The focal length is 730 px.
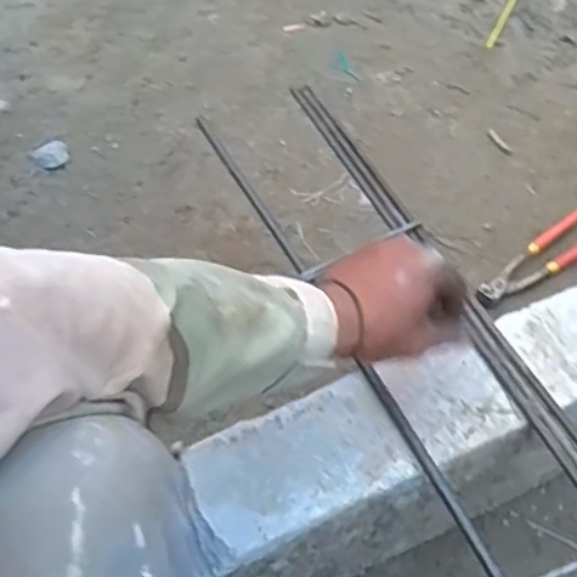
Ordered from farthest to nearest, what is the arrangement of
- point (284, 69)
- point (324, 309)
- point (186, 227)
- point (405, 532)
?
point (284, 69) → point (186, 227) → point (405, 532) → point (324, 309)

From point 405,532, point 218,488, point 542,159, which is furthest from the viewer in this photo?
point 542,159

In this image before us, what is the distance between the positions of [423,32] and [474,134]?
0.253 meters

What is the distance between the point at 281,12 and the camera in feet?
4.145

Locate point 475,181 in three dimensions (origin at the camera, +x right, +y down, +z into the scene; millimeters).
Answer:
(261, -149, 1010)

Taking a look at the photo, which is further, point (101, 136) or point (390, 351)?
point (101, 136)

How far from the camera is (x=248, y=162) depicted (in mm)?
1021

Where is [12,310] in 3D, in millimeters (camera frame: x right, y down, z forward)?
(-118, 9, 317)

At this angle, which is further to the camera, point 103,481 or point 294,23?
point 294,23

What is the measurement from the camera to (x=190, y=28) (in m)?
1.243

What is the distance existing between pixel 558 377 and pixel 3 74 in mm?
929

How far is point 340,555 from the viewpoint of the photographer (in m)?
0.630

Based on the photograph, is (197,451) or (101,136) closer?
(197,451)

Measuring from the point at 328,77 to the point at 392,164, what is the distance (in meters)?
0.207

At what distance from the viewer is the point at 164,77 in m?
1.152

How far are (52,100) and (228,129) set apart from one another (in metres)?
0.271

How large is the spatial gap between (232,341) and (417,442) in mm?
220

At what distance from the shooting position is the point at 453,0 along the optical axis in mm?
1280

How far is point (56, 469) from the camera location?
324mm

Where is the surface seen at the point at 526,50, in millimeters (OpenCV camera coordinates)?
(393, -393, 1192)

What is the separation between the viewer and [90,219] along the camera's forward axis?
37.36 inches

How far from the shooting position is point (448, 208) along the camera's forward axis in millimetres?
983

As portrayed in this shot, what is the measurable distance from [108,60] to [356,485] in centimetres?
86.2
